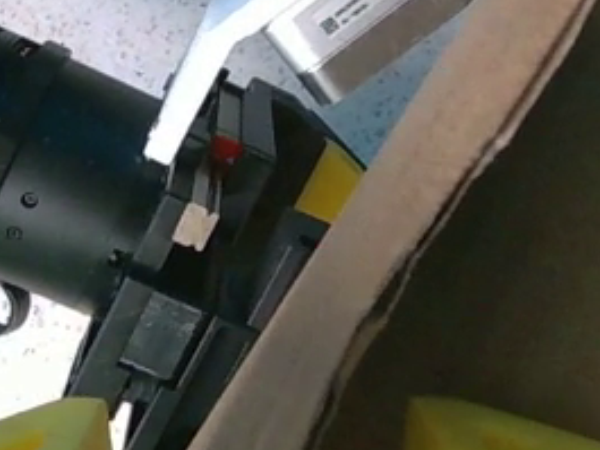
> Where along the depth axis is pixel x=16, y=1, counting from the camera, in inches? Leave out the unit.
16.6
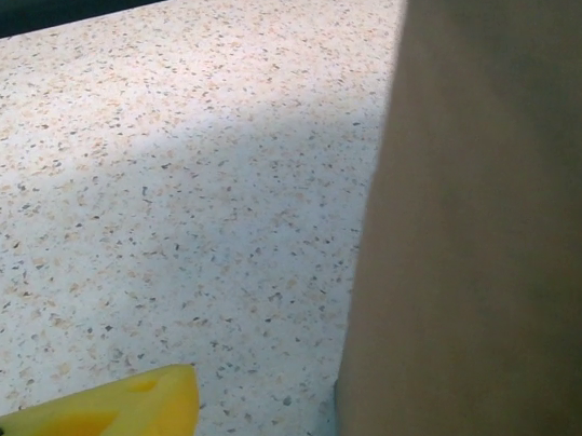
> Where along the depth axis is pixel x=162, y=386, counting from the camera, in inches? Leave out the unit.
3.1
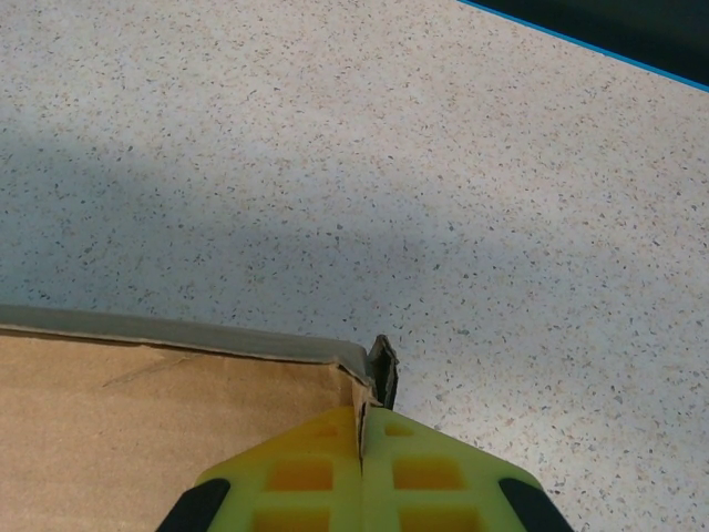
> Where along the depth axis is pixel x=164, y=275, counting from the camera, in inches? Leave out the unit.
11.3
